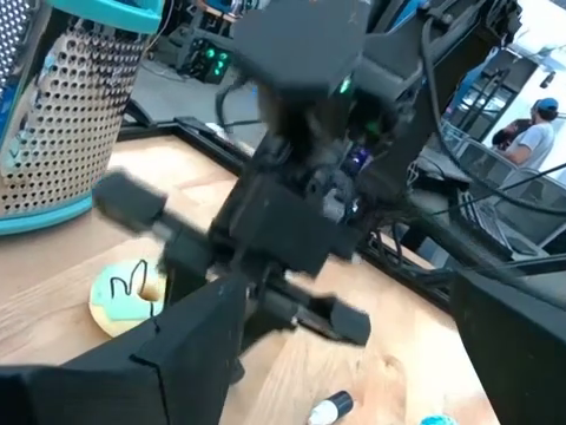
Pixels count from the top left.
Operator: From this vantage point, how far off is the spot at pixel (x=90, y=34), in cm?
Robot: 27.1
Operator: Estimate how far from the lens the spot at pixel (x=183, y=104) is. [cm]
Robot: 363.6
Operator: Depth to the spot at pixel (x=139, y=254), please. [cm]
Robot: 38.7
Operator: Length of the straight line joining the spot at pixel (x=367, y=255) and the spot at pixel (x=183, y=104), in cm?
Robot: 336.2
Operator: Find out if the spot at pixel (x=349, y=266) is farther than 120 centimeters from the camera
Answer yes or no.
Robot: No
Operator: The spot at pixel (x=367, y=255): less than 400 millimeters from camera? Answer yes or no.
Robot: No
